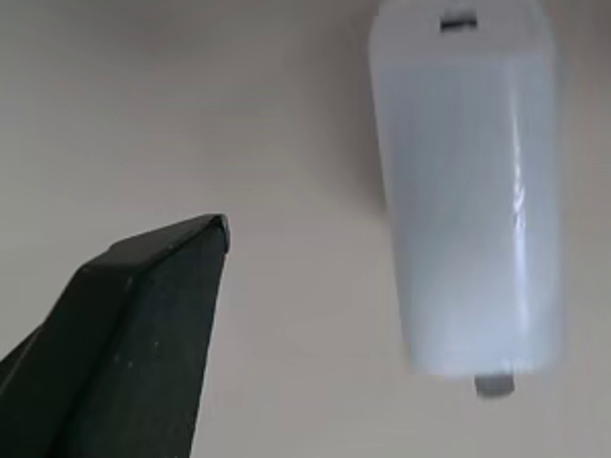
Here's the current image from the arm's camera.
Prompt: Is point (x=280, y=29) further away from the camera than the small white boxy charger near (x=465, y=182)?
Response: yes

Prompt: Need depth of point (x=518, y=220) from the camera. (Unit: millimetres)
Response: 100 millimetres

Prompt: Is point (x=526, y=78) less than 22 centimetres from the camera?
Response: yes

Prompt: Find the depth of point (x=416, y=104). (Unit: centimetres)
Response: 9.5 centimetres

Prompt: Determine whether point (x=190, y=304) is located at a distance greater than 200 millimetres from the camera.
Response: no

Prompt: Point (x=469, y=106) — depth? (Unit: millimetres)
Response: 94 millimetres

